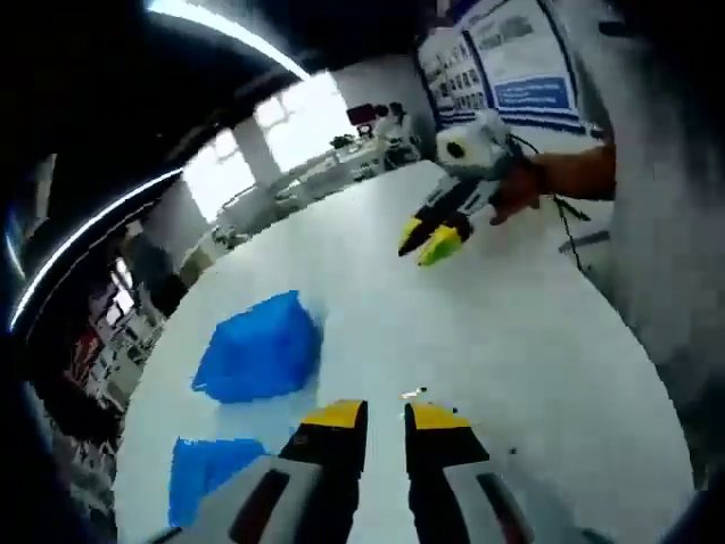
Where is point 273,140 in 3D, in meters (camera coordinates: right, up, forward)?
(-1.721, 2.540, 3.873)

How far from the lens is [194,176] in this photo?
367.7 cm

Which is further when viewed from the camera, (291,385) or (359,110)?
(359,110)

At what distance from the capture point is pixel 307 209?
0.906 metres

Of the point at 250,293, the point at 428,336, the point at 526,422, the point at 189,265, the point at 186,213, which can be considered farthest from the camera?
the point at 186,213

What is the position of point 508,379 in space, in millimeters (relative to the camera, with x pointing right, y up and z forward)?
(115, -83, 150)

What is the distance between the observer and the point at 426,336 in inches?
8.75

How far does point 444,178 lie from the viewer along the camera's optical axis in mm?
289

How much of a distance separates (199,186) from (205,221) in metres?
0.760

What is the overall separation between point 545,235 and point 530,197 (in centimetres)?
6.2

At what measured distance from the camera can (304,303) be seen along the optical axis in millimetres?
367

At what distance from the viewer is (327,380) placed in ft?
0.752

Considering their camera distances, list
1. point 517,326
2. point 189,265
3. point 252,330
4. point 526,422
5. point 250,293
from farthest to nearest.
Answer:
point 189,265 → point 250,293 → point 252,330 → point 517,326 → point 526,422

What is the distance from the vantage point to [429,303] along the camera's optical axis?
0.838 ft

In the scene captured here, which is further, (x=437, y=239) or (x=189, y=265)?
(x=189, y=265)

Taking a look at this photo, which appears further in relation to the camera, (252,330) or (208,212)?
(208,212)

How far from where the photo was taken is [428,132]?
3.652 metres

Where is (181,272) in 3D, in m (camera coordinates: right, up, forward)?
(-3.110, 0.076, 3.250)

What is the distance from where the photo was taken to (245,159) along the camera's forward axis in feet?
12.856

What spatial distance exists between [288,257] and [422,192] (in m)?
0.361

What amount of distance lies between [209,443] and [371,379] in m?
0.183

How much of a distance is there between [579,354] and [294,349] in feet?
0.909

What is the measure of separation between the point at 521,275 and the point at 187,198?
5.415 m
